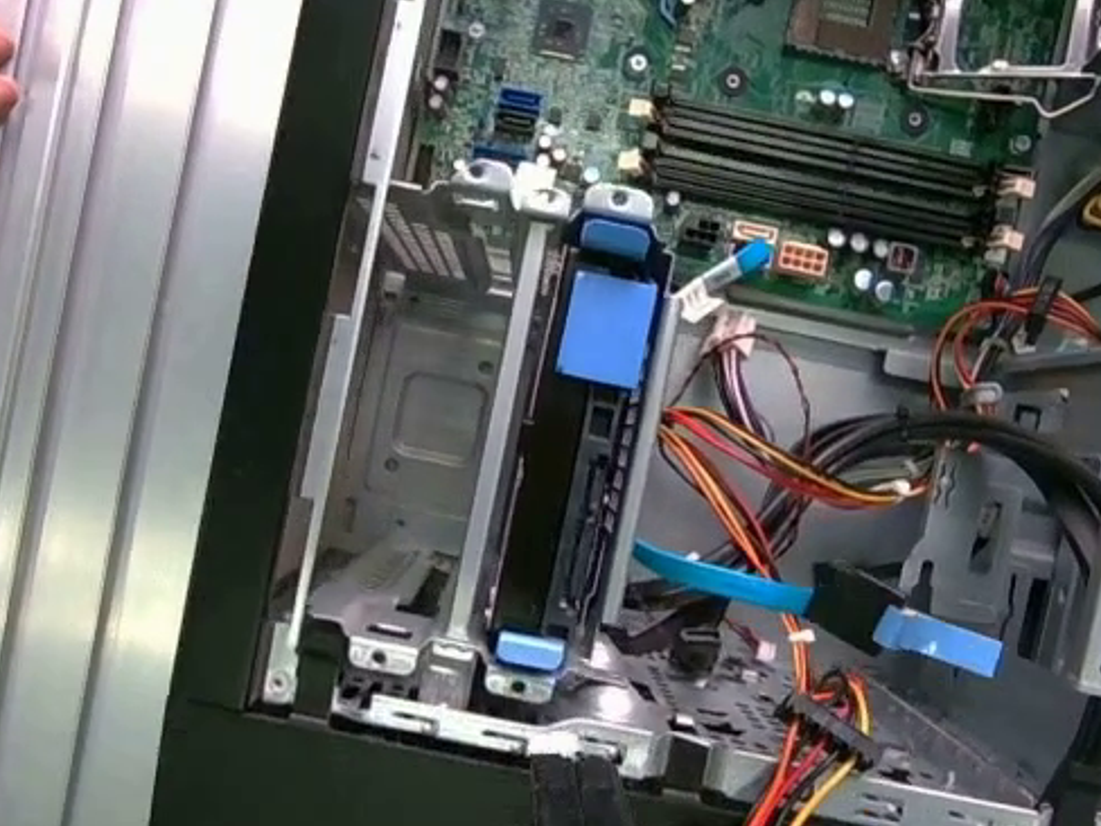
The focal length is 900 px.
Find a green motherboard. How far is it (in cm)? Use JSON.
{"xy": [565, 14], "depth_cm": 35.7}
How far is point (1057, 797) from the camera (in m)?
0.22
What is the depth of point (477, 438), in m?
0.38
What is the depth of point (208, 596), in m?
0.21
